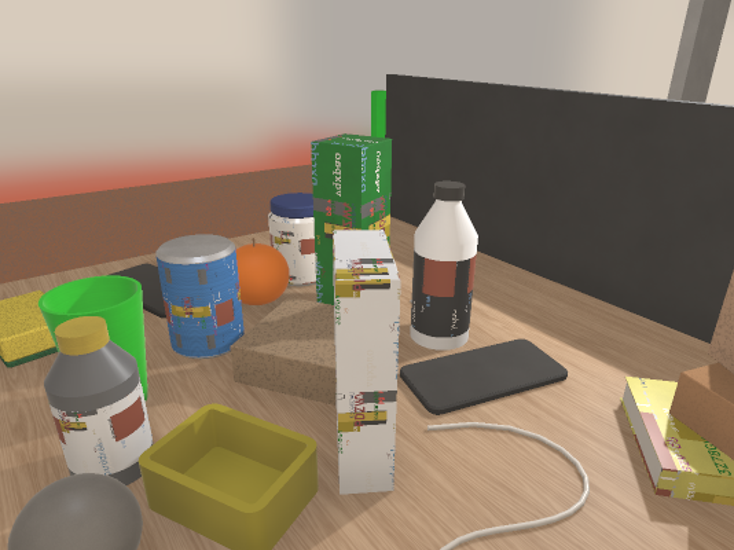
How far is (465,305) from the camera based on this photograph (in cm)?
54.7

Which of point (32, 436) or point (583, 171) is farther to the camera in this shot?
point (583, 171)

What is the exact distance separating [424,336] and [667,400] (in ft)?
0.765

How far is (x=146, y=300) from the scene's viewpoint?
2.121 ft

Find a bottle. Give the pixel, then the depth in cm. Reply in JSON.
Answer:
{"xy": [98, 402], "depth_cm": 35.6}

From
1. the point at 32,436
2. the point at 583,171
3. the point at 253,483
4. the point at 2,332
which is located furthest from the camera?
the point at 583,171

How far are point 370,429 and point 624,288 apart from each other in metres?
0.470

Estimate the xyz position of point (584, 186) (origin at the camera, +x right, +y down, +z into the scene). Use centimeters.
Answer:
(28.8, -11.7, 69.1)

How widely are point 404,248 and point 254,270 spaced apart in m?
0.298

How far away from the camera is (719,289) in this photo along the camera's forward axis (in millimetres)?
582

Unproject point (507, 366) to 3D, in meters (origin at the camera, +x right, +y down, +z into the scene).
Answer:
(0.139, 0.090, 0.515)

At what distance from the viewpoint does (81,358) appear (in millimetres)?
355

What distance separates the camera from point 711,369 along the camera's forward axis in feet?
1.341

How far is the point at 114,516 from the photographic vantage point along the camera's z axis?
29.8cm

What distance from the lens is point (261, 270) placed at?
61.4cm

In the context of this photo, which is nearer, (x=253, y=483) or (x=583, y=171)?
(x=253, y=483)

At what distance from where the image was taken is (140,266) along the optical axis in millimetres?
744

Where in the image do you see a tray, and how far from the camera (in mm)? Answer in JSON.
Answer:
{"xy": [234, 469], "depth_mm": 398}

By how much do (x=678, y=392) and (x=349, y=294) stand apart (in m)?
0.286

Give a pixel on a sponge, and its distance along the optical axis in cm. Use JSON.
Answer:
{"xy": [17, 329], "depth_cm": 53.4}
